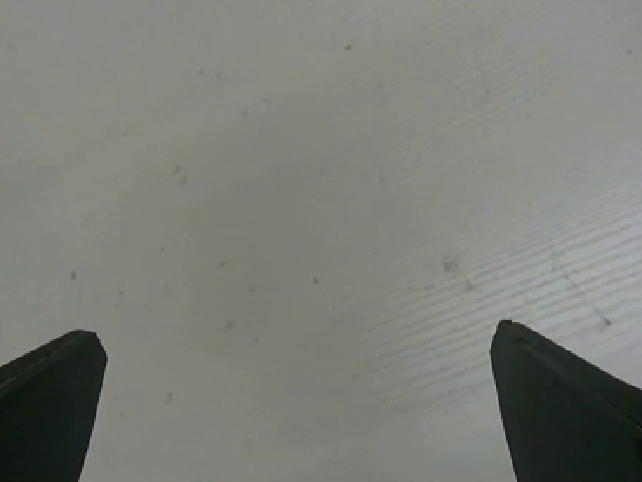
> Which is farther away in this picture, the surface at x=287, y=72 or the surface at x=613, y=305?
The surface at x=287, y=72.
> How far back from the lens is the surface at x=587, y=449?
3.7 inches.
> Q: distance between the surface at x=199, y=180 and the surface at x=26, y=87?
5.3 inches.
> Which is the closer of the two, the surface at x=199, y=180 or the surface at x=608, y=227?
The surface at x=608, y=227.
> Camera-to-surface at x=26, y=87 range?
15.6 inches.
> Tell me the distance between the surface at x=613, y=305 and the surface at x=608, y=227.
1.3 inches.
